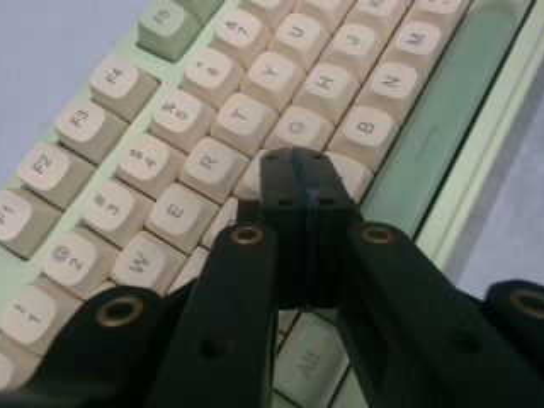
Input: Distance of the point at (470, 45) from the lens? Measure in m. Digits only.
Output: 0.121
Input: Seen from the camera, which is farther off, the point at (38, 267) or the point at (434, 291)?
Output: point at (38, 267)
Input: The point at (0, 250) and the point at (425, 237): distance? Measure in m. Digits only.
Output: 0.135
